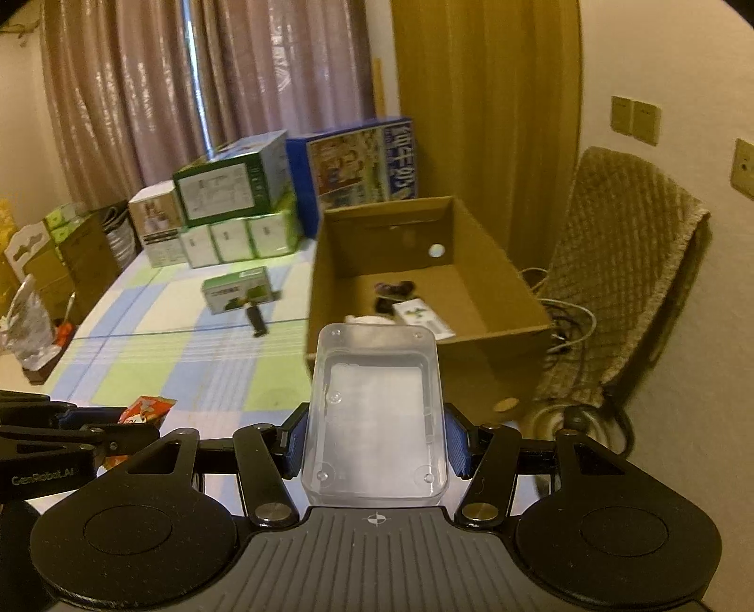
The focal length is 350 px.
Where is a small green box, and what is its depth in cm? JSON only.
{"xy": [229, 292], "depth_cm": 55.9}
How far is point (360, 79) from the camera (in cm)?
131.0
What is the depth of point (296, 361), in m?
0.474
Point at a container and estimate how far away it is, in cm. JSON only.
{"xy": [375, 436], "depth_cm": 12.2}
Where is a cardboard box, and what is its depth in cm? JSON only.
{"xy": [362, 164], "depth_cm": 69.1}
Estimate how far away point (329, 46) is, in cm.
121.7
